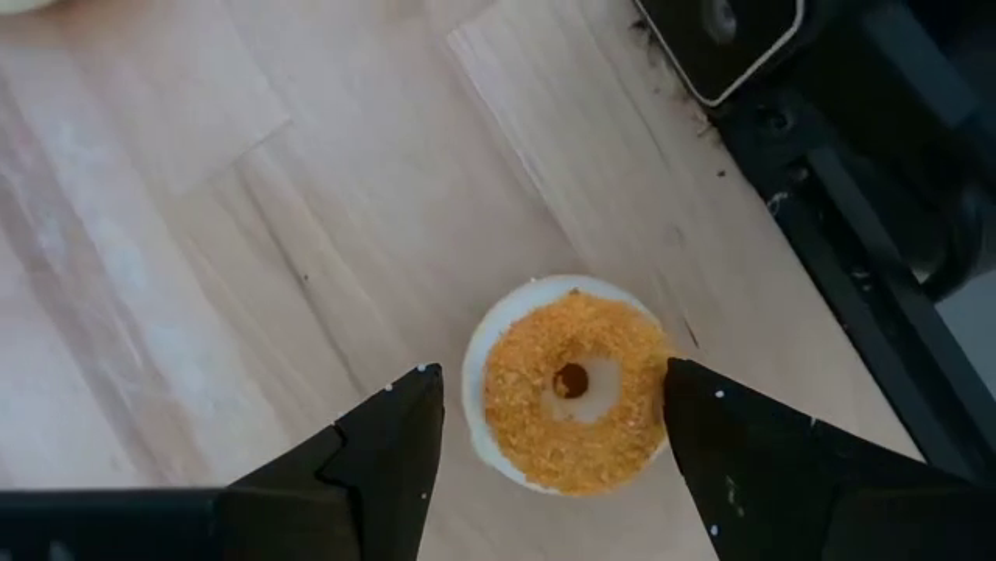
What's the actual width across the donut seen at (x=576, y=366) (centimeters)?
4cm

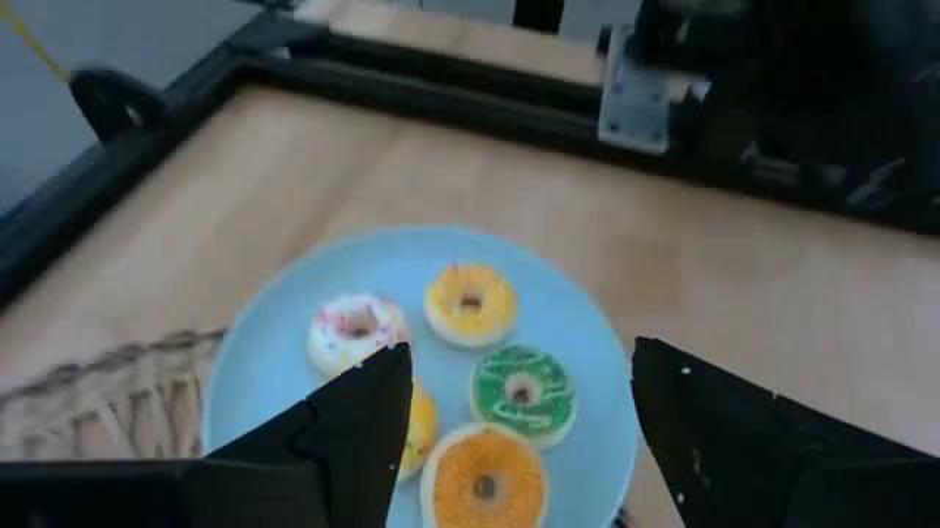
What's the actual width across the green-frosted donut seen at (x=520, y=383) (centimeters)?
4cm

